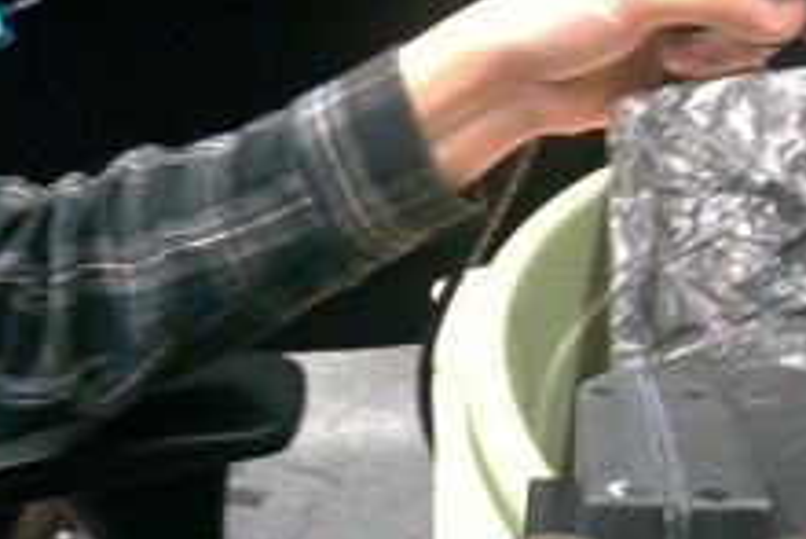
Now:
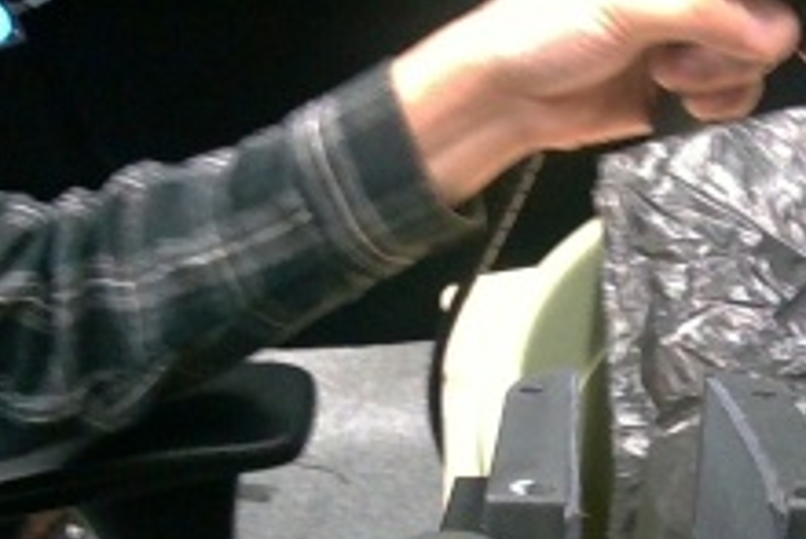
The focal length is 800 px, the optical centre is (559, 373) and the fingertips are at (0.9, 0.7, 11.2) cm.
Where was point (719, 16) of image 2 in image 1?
out of view
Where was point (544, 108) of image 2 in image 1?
[550, 92]
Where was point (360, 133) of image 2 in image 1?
[365, 116]
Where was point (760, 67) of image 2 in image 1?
[767, 49]
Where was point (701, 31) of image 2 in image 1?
[711, 13]
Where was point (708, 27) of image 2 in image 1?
[719, 9]
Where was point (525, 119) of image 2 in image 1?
[532, 104]
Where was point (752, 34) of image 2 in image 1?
[763, 16]
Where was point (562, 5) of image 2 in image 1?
out of view
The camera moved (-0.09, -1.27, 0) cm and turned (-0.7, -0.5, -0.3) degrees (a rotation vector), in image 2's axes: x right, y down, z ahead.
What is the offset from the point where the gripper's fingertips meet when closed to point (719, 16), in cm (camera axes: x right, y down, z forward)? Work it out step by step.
Same point in image 1: out of view, so can't triangulate
Depth by eye ≈ 26.0 cm
Right of the camera = (x - centre x) * depth / focal length = (719 - 559) * 26.0 / 800 = 5.2 cm
Down from the camera = (y - centre y) * depth / focal length = (16 - 373) * 26.0 / 800 = -11.6 cm
Offset = (right, down, depth) - fingertips = (5.2, -11.6, 26.0) - (0.9, 0.7, 11.2) = (4.3, -12.3, 14.8) cm
Between the fingers? no
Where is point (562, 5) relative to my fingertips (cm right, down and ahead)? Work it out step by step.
Same point in image 1: out of view, so can't triangulate
Depth by eye ≈ 29.0 cm
Right of the camera = (x - centre x) * depth / focal length = (562 - 559) * 29.0 / 800 = 0.1 cm
Down from the camera = (y - centre y) * depth / focal length = (5 - 373) * 29.0 / 800 = -13.3 cm
Offset = (right, down, depth) - fingertips = (0.1, -13.3, 29.0) - (0.9, 0.7, 11.2) = (-0.8, -14.0, 17.8) cm
Between the fingers? no
